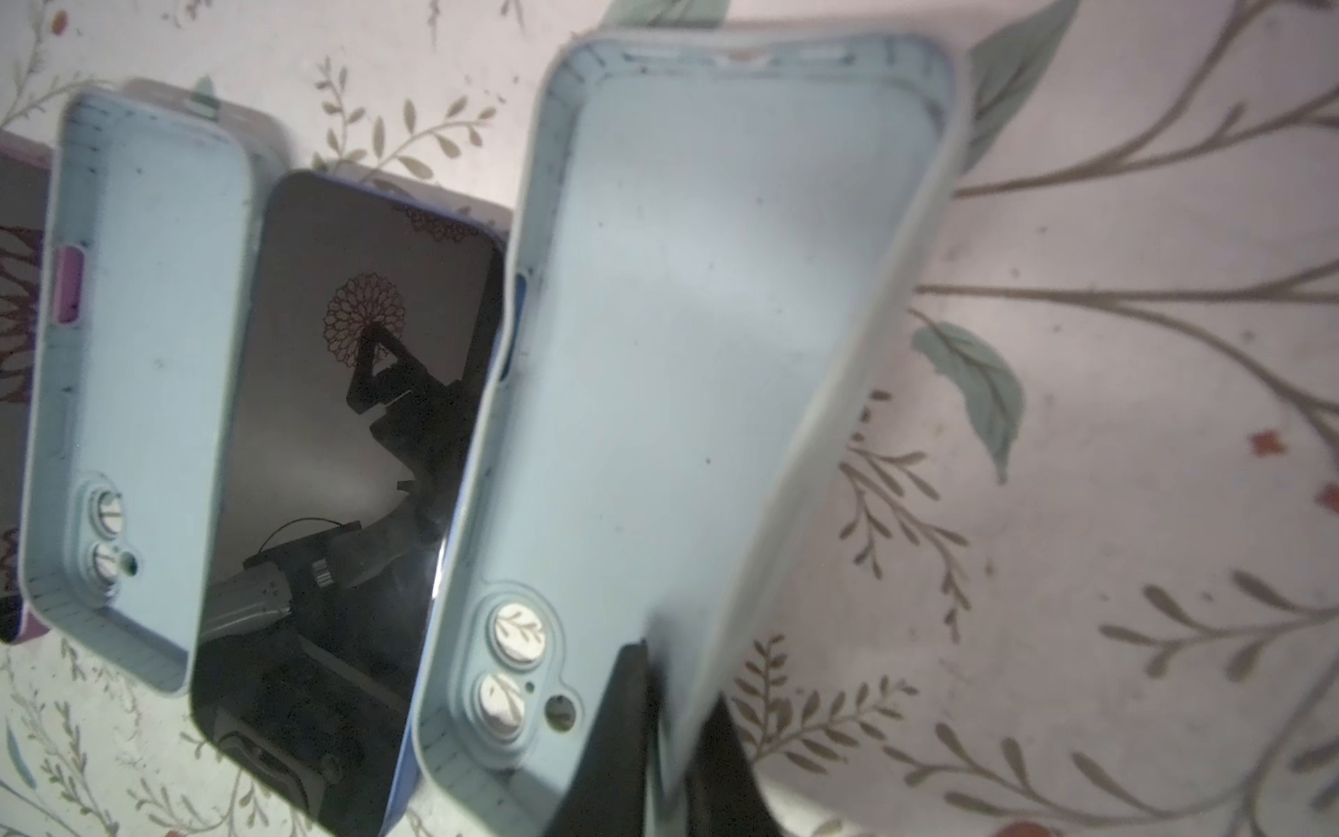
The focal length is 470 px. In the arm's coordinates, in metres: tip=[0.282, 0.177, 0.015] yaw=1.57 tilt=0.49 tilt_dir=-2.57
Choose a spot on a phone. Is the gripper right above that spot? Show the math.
Phone: at (374, 321)
Going straight down, the gripper lands at: (671, 668)
Gap right in the image ≈ -0.071 m
Gap up in the image ≈ 0.068 m
Image right, in the arm's axes = (cos(yaw), sin(yaw)) = (cos(1.57), sin(1.57)) = (0.001, 1.000)
Image up, in the arm's axes = (-sin(yaw), cos(yaw)) = (-1.000, 0.001)
Move = gap right · image right + gap up · image up = -0.071 · (0.001, 1.000) + 0.068 · (-1.000, 0.001) = (-0.068, -0.071) m
Goal = tip + move = (0.282, 0.177) + (-0.068, -0.071) = (0.214, 0.106) m
Length of the move = √((-0.068)² + (-0.071)²) = 0.098 m
Lined up (within 0.02 m)? 0.098 ≥ 0.02, so no
